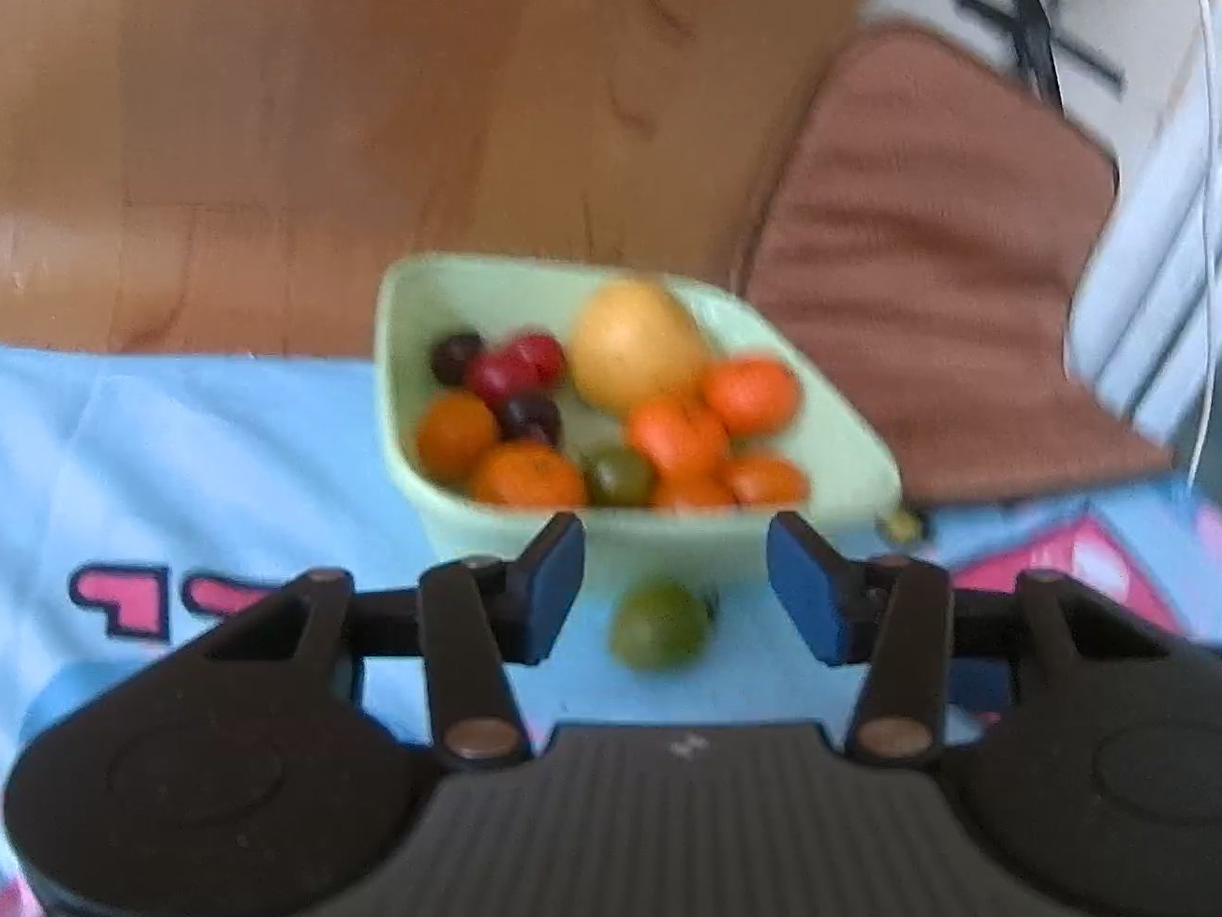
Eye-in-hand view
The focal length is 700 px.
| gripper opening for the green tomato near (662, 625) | 2.9 cm |
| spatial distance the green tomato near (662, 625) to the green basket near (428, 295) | 17.3 cm |
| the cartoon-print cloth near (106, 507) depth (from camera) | 16.4 cm |
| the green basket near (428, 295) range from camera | 28.1 cm |
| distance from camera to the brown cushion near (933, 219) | 42.7 cm |
